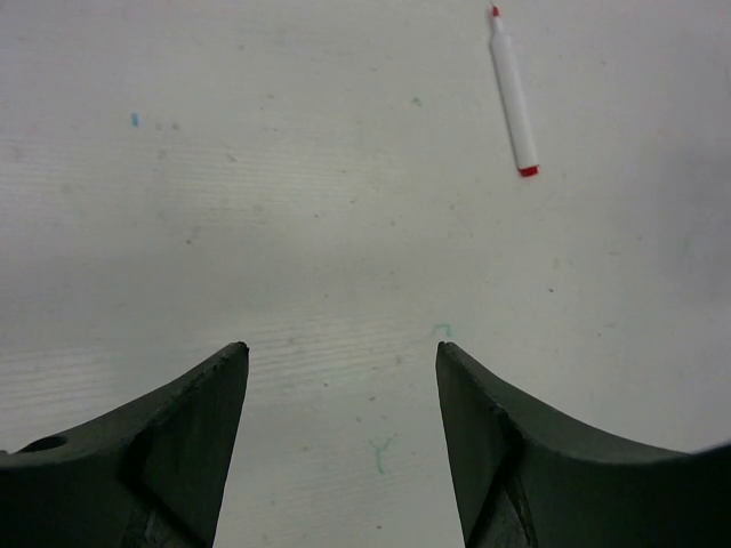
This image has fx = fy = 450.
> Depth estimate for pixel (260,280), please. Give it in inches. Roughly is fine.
The camera is 10 in from pixel (260,280).
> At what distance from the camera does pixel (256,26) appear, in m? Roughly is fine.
Somewhere near 0.23 m.
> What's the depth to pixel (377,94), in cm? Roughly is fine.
I'd say 27 cm.
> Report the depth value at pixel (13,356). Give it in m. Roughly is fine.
Somewhere near 0.21 m.
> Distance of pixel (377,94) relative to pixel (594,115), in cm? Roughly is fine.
The distance is about 18 cm.
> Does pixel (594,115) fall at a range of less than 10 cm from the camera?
no
